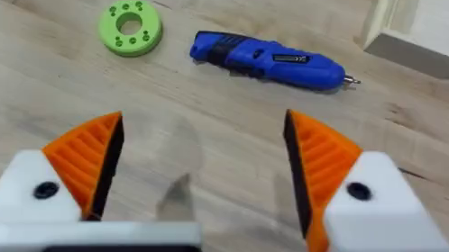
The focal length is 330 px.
For a two-finger grasp, how wide is the blue screwdriver in centimetres? A rough figure will do. Write numbers in words.
=> Five centimetres
Give the true size of the blue screwdriver along its longest axis. Measure in centimetres. A rough figure will do. Write numbers in words.
=> Twenty-three centimetres
